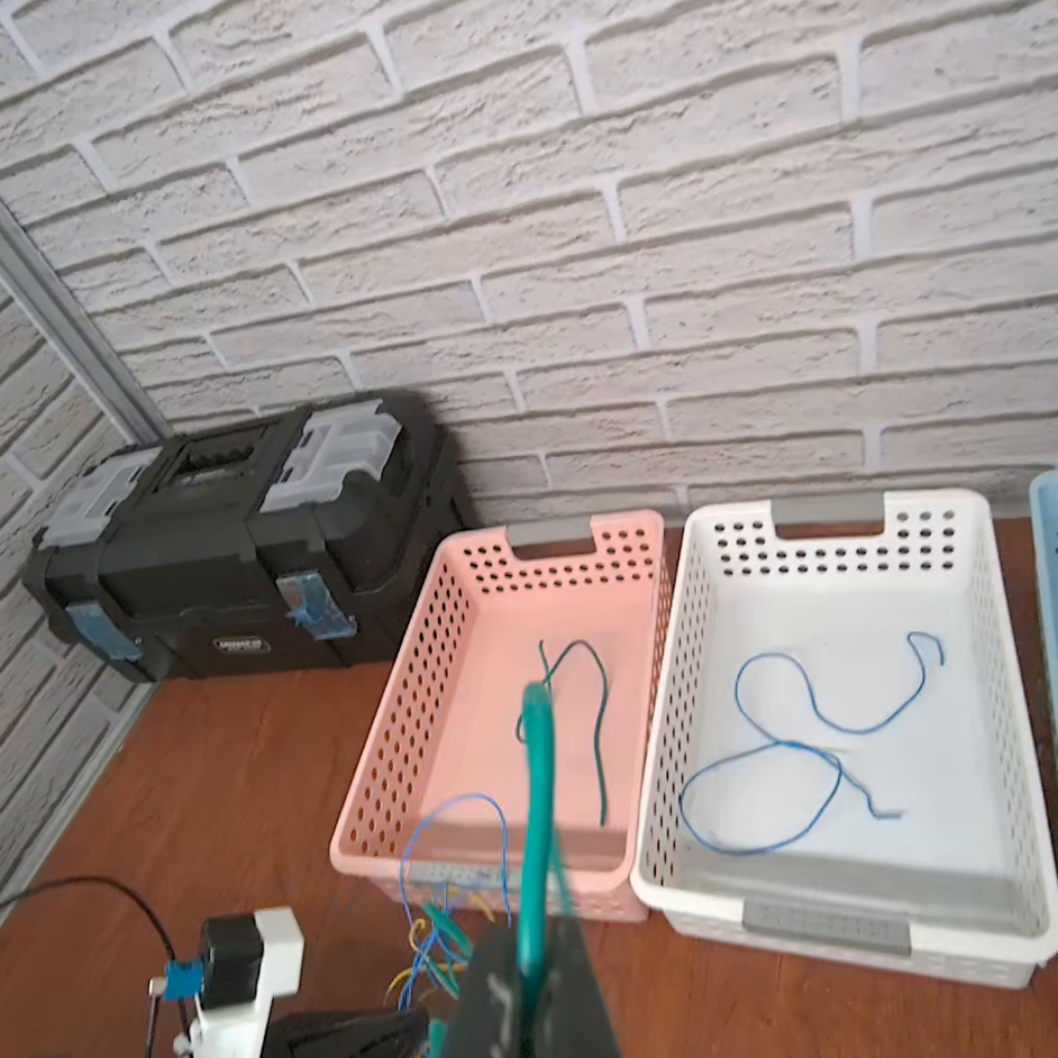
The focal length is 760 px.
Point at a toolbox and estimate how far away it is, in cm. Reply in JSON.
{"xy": [234, 547], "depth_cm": 63.7}
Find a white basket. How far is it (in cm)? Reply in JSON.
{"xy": [930, 894], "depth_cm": 44.6}
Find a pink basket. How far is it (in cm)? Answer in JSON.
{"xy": [564, 581], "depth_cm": 68.6}
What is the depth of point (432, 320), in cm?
69.2
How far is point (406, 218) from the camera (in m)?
0.630
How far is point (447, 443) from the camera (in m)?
0.762
